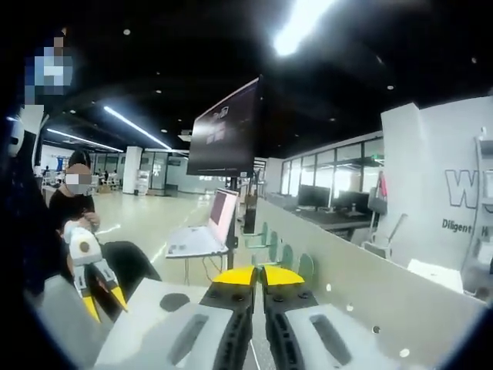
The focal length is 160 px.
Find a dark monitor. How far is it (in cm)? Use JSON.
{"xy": [316, 196], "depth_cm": 270.9}
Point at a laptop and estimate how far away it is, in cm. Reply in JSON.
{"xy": [202, 240], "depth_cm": 70.4}
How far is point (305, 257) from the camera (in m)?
0.12
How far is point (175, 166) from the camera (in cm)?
535.9
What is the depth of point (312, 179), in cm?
481.7
